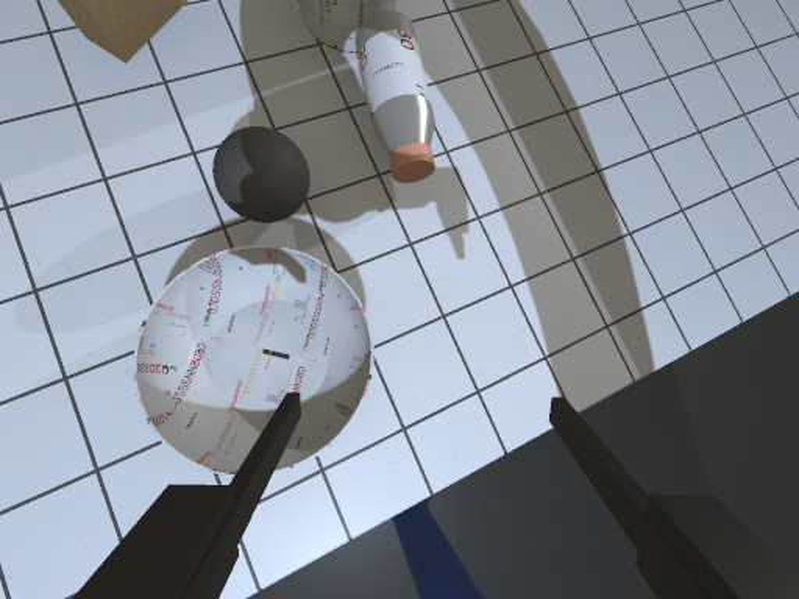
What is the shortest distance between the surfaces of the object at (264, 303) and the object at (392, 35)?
8.2 cm.
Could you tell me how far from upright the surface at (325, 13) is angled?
0 deg.
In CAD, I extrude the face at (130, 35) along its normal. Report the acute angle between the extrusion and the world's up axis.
90 deg.
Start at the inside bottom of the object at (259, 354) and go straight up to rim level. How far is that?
3.6 cm.
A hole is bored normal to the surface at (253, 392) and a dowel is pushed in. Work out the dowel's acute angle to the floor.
90 deg.
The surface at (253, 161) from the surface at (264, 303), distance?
8.8 cm.
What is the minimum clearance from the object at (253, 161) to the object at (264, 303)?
2.0 cm.
